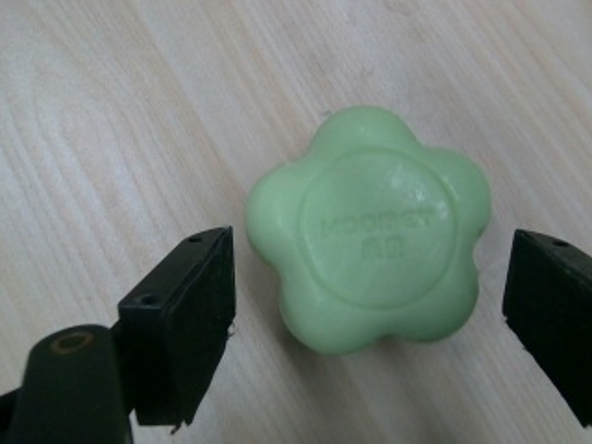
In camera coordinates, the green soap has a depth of 9.6cm.
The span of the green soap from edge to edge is 5.8cm.
